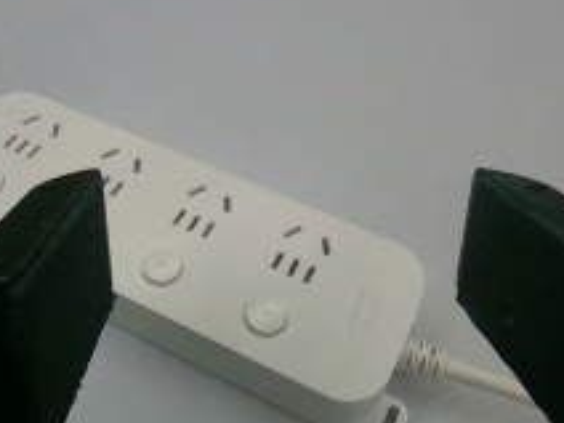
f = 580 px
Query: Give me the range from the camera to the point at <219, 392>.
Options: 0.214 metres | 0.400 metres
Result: 0.214 metres
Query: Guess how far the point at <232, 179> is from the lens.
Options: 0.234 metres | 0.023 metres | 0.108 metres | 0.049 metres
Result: 0.234 metres
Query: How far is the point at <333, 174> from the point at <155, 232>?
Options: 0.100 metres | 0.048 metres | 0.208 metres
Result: 0.100 metres
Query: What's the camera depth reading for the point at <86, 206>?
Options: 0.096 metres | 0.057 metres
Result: 0.096 metres
